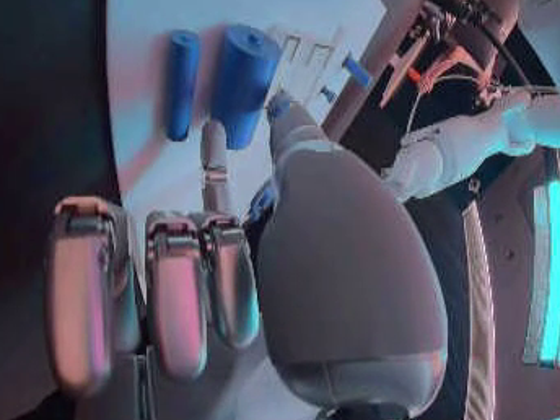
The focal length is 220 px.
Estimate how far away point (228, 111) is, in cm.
13.0
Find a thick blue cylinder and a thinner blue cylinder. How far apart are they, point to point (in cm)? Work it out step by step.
Thick blue cylinder: pixel (243, 83), depth ~ 11.6 cm
Thinner blue cylinder: pixel (181, 83), depth ~ 9.8 cm
Difference in the image plane ~ 3.0 cm
Depth difference = 11.6 - 9.8 = 1.8 cm
Total distance = sqrt(difference in the image plane**2 + depth difference**2) = sqrt(3.0**2 + 1.8**2) = 3.5 cm
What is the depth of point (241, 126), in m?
0.136
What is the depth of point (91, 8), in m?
0.059
